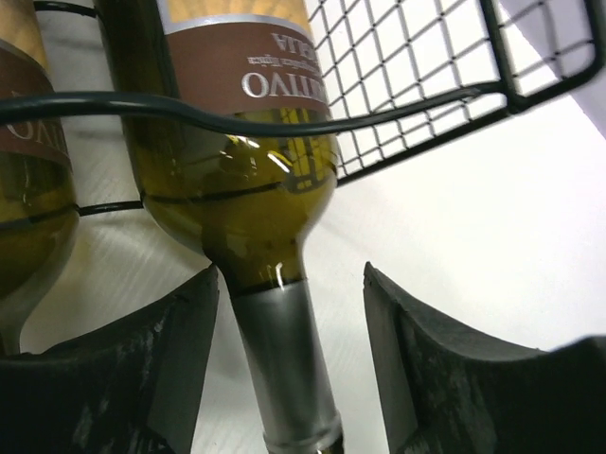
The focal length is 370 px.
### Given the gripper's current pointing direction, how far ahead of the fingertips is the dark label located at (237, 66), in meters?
0.025

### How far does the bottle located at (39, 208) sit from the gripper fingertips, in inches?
3.4

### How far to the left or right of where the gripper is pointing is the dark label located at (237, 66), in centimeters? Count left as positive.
1.4

